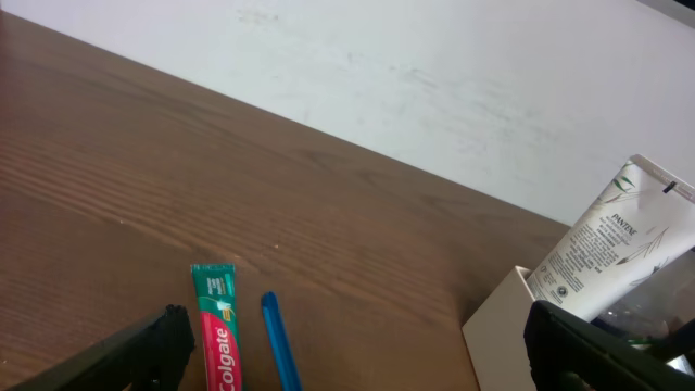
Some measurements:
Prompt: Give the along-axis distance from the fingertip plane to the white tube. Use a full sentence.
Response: Looking down the gripper's axis, the fingertips are behind the white tube by 0.126 metres.

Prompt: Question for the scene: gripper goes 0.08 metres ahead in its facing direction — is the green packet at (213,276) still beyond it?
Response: Yes

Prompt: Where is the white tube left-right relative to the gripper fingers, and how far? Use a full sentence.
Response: The TCP must translate sideways to align with the white tube, by 0.185 metres right.

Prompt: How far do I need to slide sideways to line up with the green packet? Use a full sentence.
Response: The lateral move that lines the hand up with the green packet is 0.108 metres left.

